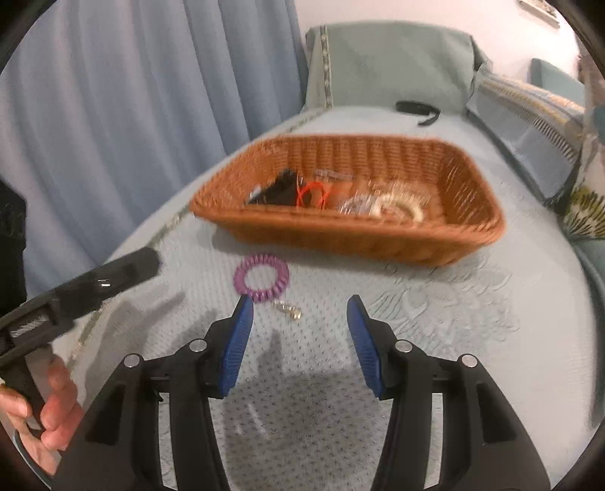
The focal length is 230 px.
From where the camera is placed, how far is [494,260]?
0.18 metres

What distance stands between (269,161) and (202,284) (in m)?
0.20

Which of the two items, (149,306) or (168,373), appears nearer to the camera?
(168,373)

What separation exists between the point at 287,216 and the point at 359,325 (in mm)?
102

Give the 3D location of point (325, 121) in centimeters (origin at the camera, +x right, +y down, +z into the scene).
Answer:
(7.9, -40.1, 67.2)

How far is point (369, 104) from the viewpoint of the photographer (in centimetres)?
86.0

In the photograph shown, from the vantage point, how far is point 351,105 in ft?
2.94

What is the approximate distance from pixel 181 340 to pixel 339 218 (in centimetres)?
16.9

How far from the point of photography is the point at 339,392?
12.9 centimetres

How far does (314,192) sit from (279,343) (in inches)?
5.70

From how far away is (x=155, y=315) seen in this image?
7.84 inches

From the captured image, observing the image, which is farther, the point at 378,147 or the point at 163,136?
the point at 163,136

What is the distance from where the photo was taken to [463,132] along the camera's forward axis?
504mm

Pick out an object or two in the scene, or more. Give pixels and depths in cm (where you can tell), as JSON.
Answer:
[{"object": "small metal trinket", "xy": [289, 311], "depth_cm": 18.3}, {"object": "black strap", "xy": [416, 108], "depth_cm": 71.0}, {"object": "purple coil bracelet", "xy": [262, 278]}, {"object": "wicker basket", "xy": [340, 234]}, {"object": "pale quilted bed", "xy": [473, 321], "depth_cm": 14.1}]

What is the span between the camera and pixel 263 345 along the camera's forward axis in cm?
16.4

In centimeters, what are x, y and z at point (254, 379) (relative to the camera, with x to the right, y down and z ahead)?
(-3.3, 9.6, 14.4)

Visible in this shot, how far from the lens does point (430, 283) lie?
0.18 metres

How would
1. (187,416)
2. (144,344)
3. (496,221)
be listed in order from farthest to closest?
1. (144,344)
2. (496,221)
3. (187,416)
